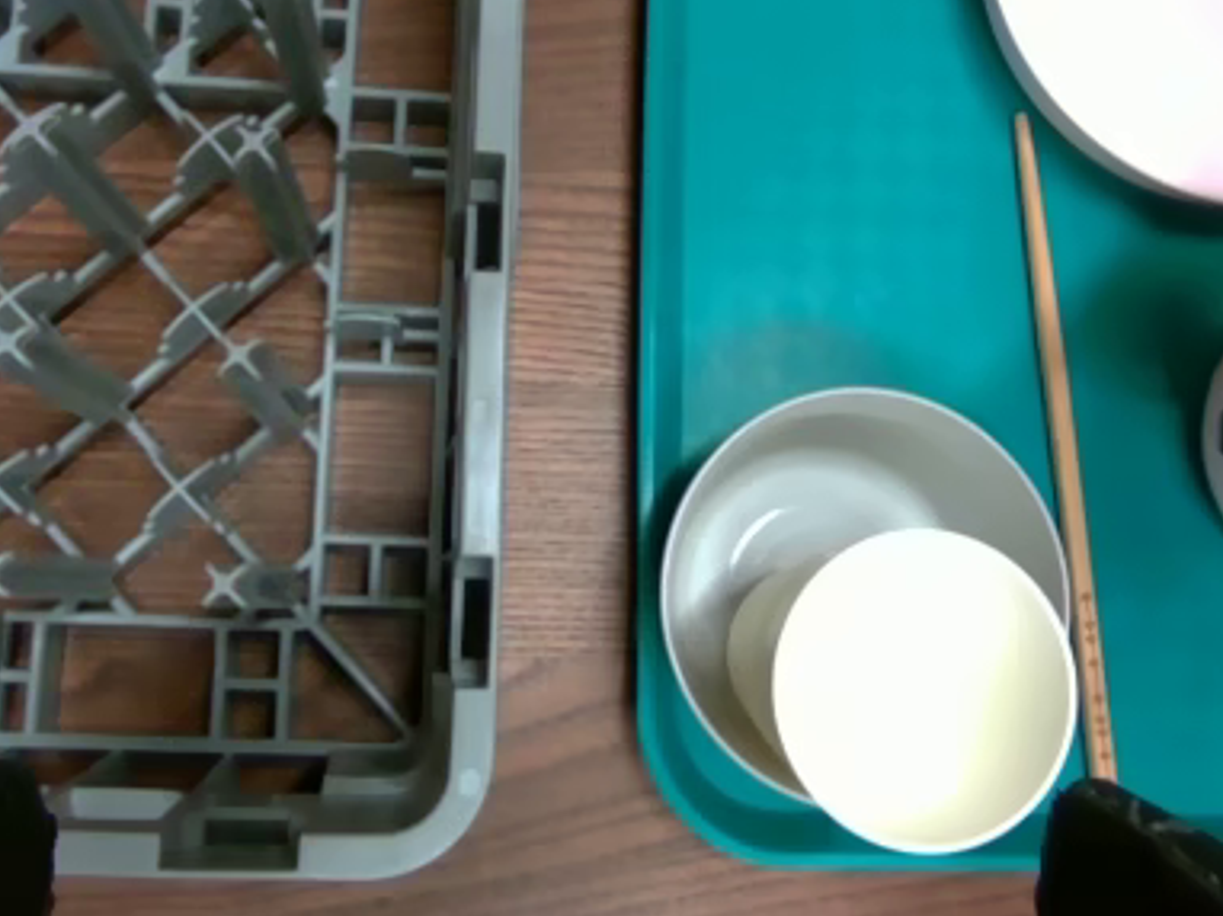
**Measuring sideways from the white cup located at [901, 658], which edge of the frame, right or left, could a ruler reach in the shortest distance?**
right

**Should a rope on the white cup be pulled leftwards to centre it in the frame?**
yes

